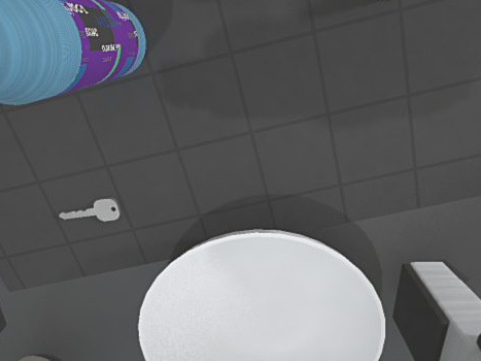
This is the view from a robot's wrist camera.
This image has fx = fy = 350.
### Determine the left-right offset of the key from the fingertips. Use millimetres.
102 to the left

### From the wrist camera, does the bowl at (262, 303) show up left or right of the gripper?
right

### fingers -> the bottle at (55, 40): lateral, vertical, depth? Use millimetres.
57 to the left, 63 up and 62 forward

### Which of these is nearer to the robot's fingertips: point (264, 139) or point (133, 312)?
point (264, 139)

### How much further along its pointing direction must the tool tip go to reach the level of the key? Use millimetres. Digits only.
164

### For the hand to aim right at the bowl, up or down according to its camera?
down

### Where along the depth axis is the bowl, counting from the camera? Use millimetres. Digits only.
297

